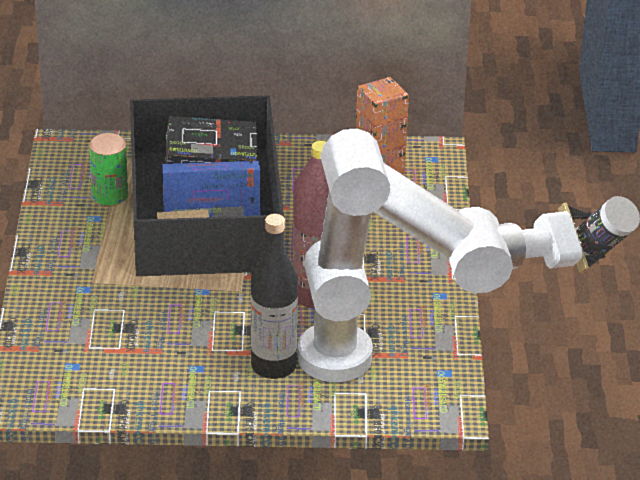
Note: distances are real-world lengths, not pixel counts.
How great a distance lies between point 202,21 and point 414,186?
96.1 centimetres

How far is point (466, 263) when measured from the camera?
3503 mm

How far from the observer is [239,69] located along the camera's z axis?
14.406 ft

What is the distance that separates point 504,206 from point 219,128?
1.377 metres

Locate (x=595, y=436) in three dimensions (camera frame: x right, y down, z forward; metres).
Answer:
(0.574, 0.409, 4.640)

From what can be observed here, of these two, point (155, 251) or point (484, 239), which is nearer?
point (484, 239)

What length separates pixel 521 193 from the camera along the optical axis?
5.323 m

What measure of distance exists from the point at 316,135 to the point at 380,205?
2.605ft

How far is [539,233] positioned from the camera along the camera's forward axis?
3591mm

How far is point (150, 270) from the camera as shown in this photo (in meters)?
3.899

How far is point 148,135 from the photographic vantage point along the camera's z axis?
4179mm

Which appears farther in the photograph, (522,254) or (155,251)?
(155,251)

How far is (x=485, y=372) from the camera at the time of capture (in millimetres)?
4796

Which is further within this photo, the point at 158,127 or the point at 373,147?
the point at 158,127

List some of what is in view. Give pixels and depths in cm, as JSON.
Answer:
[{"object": "box", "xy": [213, 188], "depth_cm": 400.3}, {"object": "can", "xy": [108, 169], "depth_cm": 401.4}]

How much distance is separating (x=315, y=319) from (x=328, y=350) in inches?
2.24

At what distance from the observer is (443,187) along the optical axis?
13.572 ft

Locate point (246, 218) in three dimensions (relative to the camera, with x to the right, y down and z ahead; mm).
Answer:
(-127, -37, 3848)
